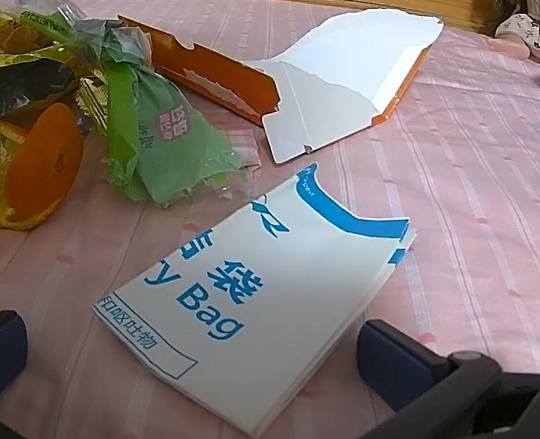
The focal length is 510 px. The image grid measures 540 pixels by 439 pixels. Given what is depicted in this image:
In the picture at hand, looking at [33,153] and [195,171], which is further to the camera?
[195,171]

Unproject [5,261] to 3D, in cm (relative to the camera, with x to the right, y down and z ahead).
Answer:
(-9.5, 1.6, 16.9)

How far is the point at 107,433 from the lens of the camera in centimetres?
12.3

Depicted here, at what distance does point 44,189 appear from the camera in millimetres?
181

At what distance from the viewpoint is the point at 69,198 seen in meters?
0.21

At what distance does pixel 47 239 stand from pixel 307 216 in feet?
0.34

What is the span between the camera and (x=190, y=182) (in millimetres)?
192

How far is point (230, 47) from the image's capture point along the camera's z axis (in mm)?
407

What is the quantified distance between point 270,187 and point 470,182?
110 mm

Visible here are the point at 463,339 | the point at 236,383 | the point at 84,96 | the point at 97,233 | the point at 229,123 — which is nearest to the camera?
the point at 236,383

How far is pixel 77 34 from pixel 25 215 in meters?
0.09

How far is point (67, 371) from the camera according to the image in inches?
5.37

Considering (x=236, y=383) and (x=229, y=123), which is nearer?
(x=236, y=383)

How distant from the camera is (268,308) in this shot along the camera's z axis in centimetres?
16.6

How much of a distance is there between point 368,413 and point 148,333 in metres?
0.07

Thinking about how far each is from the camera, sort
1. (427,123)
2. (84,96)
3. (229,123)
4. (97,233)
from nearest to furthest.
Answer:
(97,233) → (84,96) → (229,123) → (427,123)

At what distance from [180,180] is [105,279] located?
4.8 centimetres

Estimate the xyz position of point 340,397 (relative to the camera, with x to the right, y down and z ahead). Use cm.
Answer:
(2.2, 5.2, 14.4)

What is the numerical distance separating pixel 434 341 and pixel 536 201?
0.13 meters

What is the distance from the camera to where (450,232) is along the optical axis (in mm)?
218

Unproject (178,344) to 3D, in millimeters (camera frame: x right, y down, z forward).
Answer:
(-26, 37, 145)

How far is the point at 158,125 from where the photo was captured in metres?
0.20

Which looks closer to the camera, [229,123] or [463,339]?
[463,339]
